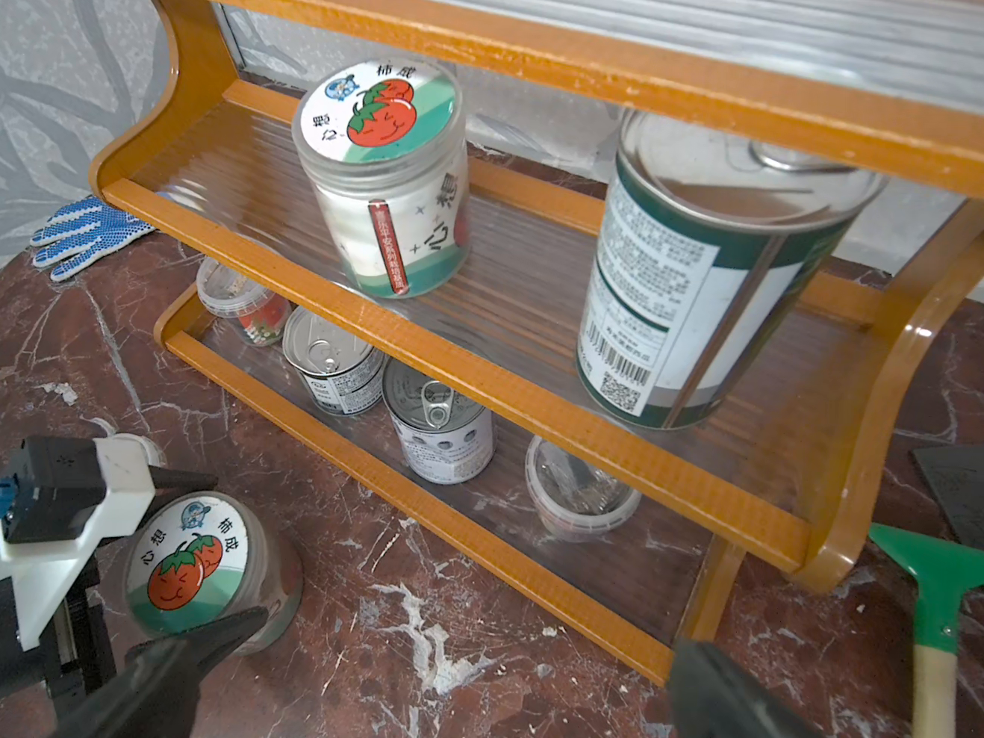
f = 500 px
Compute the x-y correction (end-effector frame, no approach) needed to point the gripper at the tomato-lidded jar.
0.9 inches left, then 2.2 inches up
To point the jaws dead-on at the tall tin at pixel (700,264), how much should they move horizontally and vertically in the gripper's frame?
3.1 inches right, then 1.9 inches up
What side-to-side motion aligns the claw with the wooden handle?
10.7 inches right
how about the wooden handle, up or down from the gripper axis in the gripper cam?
down
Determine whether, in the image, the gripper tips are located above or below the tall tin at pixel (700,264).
below
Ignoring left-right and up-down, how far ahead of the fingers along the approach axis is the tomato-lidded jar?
roughly 7.0 inches
